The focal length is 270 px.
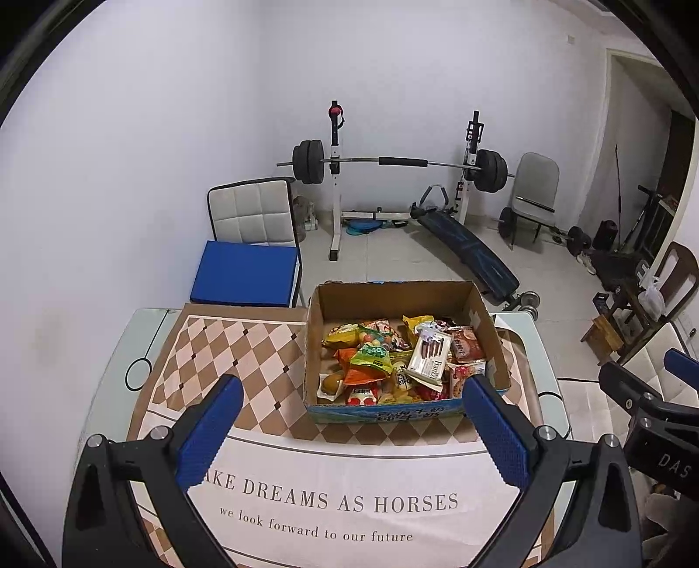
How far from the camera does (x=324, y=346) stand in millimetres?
552

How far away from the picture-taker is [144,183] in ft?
2.03

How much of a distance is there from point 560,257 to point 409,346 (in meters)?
2.55

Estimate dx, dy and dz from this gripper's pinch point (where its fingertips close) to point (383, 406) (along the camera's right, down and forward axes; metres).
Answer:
(0.048, 0.127, 0.235)

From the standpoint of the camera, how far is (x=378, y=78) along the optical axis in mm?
1447

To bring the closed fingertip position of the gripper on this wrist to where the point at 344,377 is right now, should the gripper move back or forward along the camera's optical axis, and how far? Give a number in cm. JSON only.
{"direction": "forward", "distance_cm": 32.9}

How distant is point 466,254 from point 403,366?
1557mm

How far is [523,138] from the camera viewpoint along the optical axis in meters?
1.64

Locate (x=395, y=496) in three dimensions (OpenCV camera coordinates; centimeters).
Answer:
(7.3, 32.8, 34.5)

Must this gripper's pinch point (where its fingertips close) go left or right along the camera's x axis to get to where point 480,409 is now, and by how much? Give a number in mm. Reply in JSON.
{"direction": "right", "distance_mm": 56}

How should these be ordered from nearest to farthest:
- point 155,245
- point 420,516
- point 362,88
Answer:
point 420,516 → point 155,245 → point 362,88

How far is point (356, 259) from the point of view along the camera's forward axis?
202.6cm

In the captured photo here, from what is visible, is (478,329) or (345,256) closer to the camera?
(478,329)

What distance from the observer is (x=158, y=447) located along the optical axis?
60 mm

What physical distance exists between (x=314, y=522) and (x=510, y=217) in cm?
256.7

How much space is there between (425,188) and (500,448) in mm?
2272

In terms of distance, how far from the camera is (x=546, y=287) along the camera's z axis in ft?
5.93

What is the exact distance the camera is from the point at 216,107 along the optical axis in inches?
36.86

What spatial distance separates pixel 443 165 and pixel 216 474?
6.835 feet

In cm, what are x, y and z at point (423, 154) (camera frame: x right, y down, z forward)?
(57.4, -112.2, 186.9)

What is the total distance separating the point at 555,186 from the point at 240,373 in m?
2.69

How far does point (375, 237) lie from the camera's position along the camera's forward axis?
2.21m

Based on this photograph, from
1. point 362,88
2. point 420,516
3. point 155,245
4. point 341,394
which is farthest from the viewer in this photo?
point 362,88

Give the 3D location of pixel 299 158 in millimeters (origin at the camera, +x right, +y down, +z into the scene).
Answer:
(-326, -872, 1519)

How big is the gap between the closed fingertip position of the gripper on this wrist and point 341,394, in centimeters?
37.2

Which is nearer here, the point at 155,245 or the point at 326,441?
the point at 326,441
